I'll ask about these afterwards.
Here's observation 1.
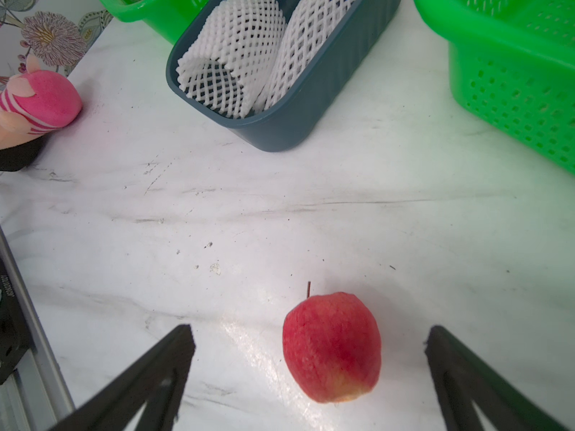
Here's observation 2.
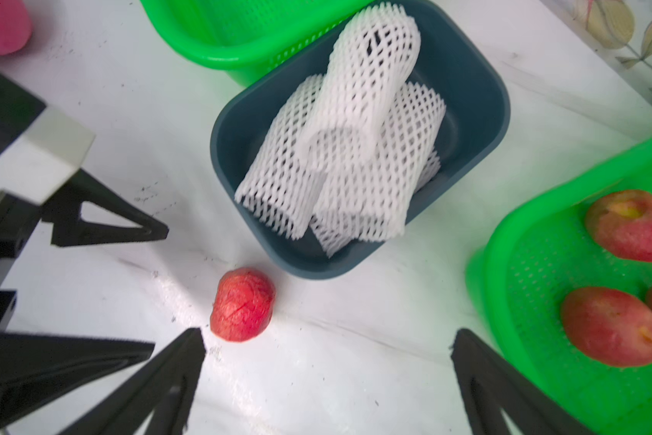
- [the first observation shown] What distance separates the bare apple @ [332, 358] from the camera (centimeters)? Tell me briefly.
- The bare apple @ [332, 358] sits about 12.5 cm away.
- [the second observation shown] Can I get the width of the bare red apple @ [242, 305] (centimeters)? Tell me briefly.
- 4.7 cm
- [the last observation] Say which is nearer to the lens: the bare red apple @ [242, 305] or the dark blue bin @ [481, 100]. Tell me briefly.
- The closer one is the bare red apple.
